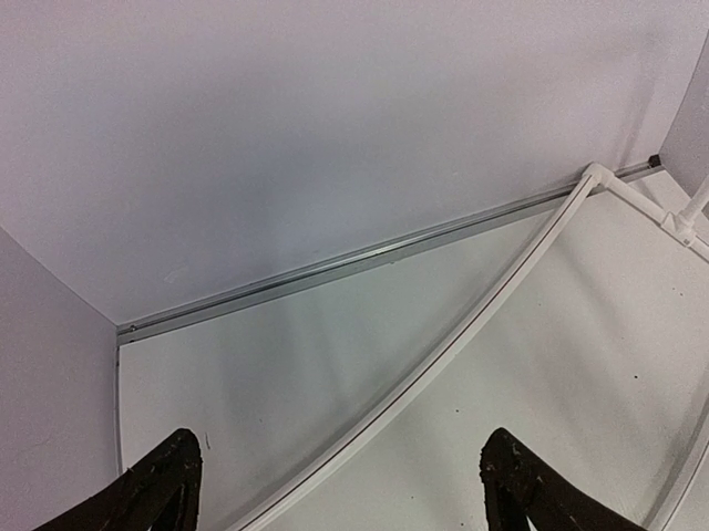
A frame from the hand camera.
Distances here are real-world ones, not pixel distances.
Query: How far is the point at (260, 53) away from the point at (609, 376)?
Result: about 57.1 cm
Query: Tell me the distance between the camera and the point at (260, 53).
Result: about 32.7 cm
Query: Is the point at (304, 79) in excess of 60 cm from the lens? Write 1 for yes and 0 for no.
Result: 0
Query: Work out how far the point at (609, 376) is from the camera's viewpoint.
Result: about 40.3 cm
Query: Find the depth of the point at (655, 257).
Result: about 48.3 cm
